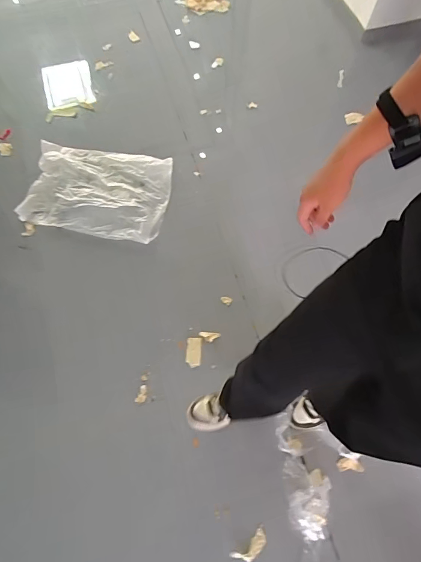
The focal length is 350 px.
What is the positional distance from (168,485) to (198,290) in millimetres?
718

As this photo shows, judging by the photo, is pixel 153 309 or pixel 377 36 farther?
pixel 377 36

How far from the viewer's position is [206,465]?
1260 millimetres

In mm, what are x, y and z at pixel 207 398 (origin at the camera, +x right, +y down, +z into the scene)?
(-11, 401, 1187)

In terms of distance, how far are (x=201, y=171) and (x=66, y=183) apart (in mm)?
647

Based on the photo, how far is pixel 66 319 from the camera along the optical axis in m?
1.472

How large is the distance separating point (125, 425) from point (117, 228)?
0.827 metres

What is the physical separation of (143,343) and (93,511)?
1.941 ft

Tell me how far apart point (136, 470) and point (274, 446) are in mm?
510

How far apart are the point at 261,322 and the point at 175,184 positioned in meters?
0.775

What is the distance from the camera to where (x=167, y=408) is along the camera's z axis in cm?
130.0

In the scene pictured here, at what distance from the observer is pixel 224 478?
1.242 meters

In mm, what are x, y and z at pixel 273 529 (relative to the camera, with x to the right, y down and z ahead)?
(208, 822, 1151)

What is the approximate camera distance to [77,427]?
1300 mm

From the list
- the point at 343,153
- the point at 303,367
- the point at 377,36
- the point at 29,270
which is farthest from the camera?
the point at 377,36

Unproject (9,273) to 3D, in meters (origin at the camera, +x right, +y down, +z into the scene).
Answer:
(-0.929, -0.035, 1.608)

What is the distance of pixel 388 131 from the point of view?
469mm

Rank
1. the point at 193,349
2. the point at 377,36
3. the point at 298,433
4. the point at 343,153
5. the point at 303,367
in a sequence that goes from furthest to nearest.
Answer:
the point at 377,36 → the point at 193,349 → the point at 298,433 → the point at 303,367 → the point at 343,153

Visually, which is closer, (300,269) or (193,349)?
(300,269)

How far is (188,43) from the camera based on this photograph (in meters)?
2.015

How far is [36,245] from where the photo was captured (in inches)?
61.68

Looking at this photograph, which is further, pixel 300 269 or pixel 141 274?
pixel 141 274

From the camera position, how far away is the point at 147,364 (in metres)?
1.352
